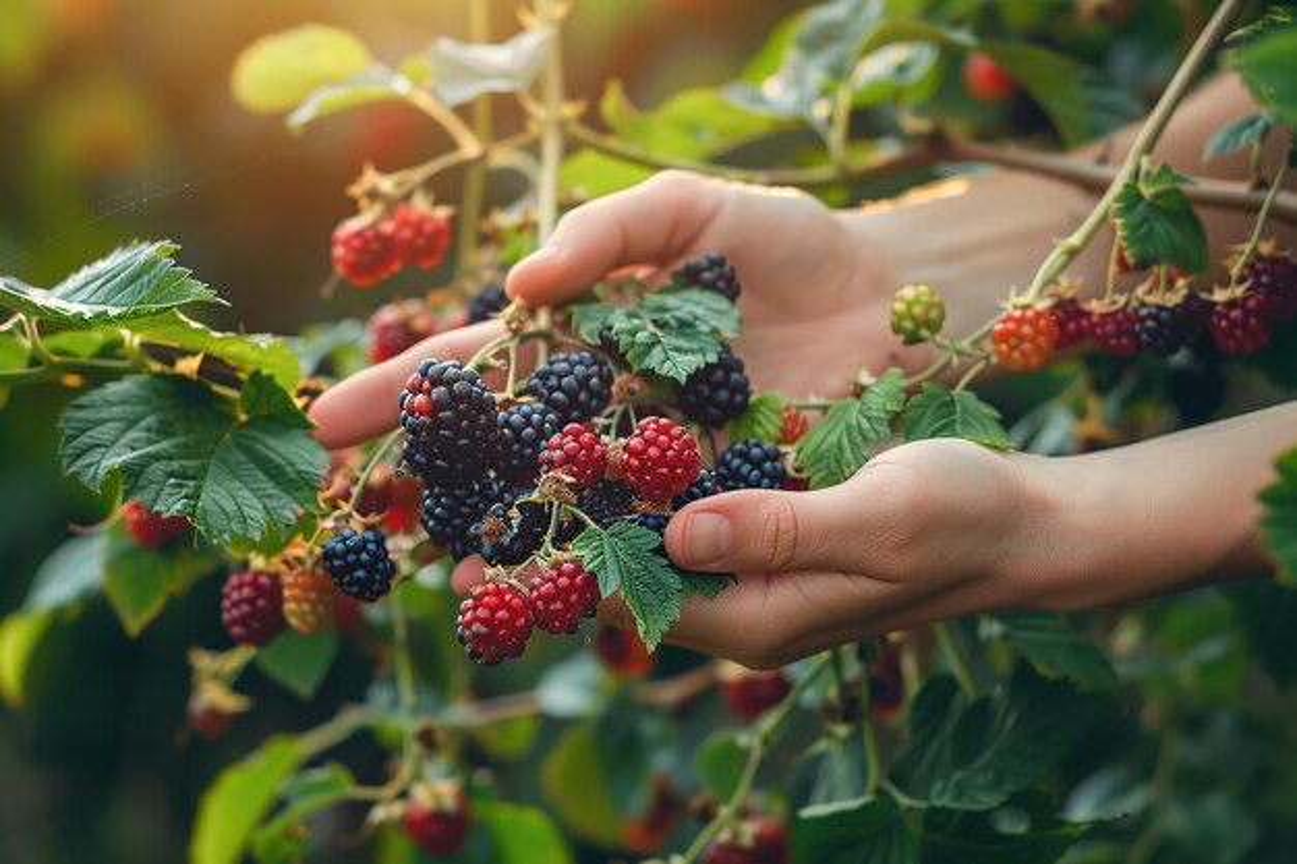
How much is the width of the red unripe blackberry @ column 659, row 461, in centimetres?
1.9 cm
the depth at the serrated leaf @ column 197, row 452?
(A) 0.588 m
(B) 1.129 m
(A) 0.588 m
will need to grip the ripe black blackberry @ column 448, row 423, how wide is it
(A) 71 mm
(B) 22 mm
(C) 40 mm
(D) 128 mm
(B) 22 mm
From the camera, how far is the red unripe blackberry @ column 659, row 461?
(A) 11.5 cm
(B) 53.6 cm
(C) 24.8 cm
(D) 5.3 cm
(B) 53.6 cm
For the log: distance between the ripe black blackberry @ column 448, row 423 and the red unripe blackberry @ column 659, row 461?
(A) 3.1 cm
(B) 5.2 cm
(B) 5.2 cm
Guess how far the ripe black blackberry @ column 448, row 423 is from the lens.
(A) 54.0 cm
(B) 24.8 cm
(A) 54.0 cm
